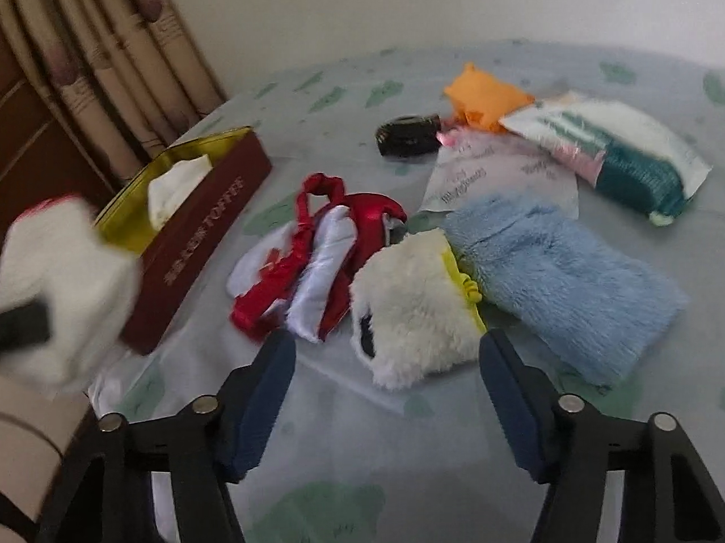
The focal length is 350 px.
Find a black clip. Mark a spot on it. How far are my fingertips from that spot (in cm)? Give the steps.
Where the fingertips would meet: pixel (390, 339), depth ≈ 12.9 cm
Black clip: pixel (408, 134), depth ≈ 27.7 cm
Ahead = object depth - fingertip depth = 27.7 - 12.9 = 14.8 cm
Right of the fingertips ≈ 1.6 cm
Down from the fingertips ≈ -12.6 cm
Straight-line distance = √(ahead² + right² + down²) = √(14.8² + 1.6² + (-12.6)²) = 19.5 cm
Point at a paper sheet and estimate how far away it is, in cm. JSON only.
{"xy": [502, 175], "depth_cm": 21.7}
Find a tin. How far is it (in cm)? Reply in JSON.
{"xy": [201, 232], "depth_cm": 26.1}
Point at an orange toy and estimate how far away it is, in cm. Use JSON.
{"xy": [479, 96], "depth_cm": 25.4}
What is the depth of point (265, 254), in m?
0.22
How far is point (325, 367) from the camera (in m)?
0.17
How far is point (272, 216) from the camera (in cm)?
28.7
